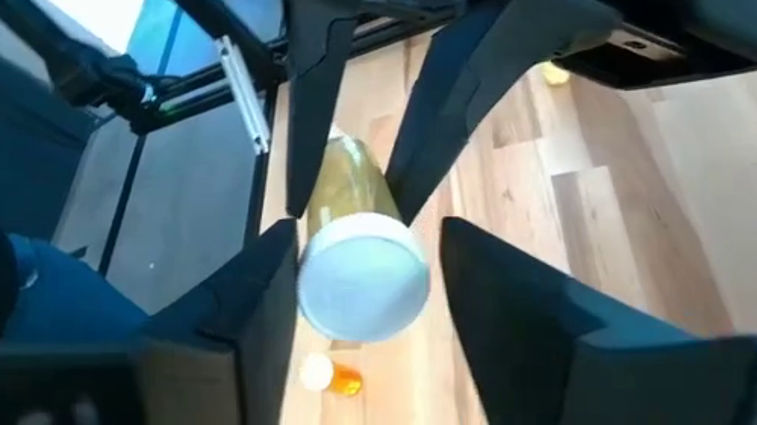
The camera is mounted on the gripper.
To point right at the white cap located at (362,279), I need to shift 0.004 m left and 0.003 m down.
